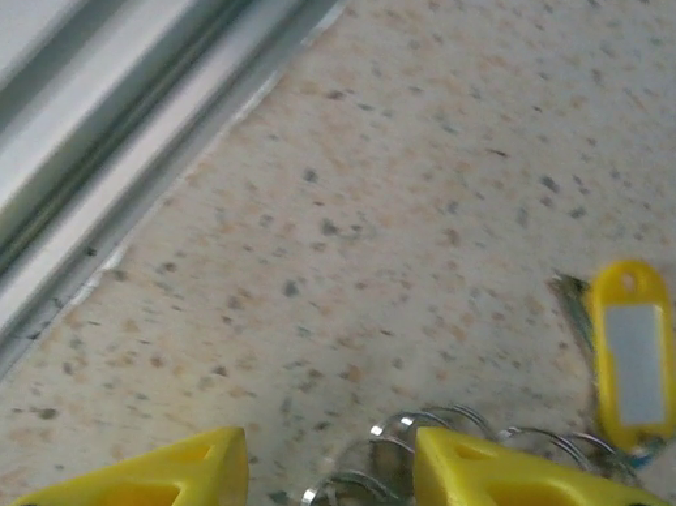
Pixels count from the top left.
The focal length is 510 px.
Compared with the metal rail at (60,140), is the yellow tag at (634,356) further right or left in the photo?
Options: left | right
right
Based on this camera view, which vertical direction (down or up) increases the gripper's clearance from the metal rail at (60,140)?
Options: up | down
down
Answer down or up: on screen, which way is the yellow tag at (634,356) from the metal rail at (60,140)?
Options: down | up
down
